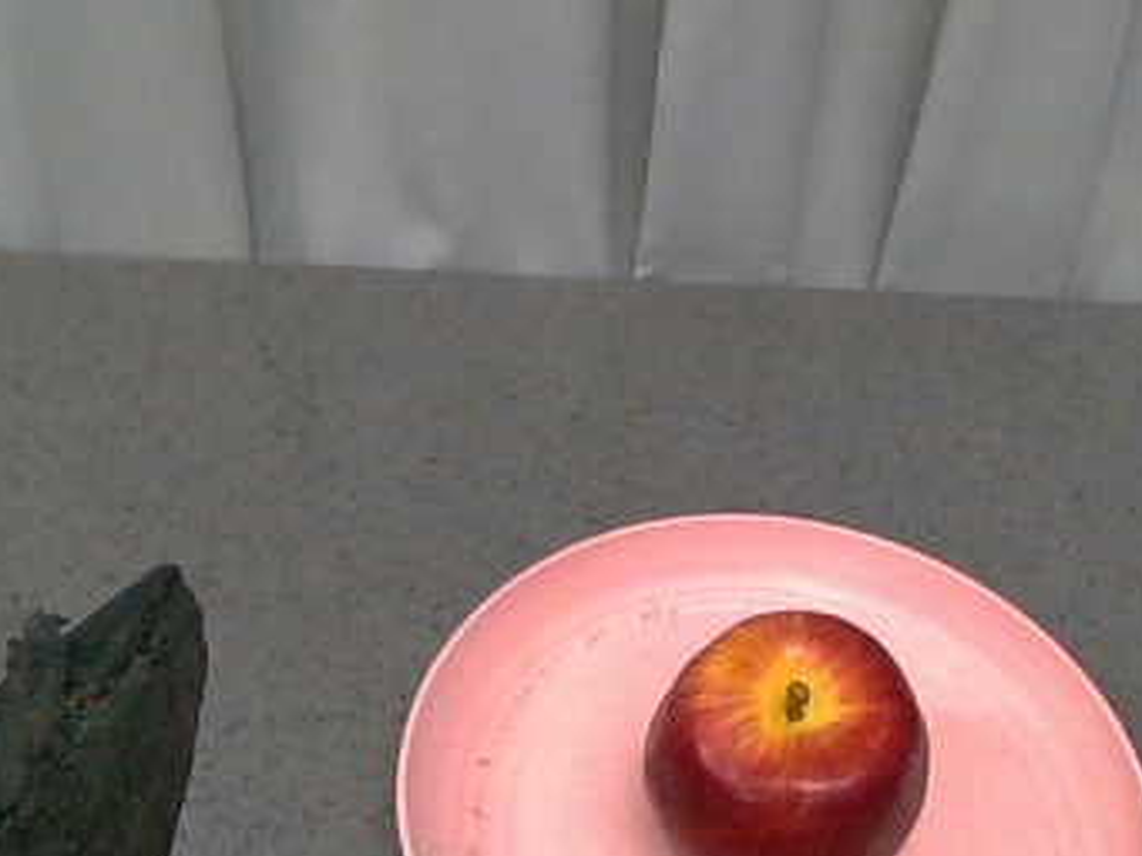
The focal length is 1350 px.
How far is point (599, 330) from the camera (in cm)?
66.2
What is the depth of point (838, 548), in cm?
49.3
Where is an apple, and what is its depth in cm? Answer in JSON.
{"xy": [784, 767], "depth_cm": 35.2}
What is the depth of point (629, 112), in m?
0.667
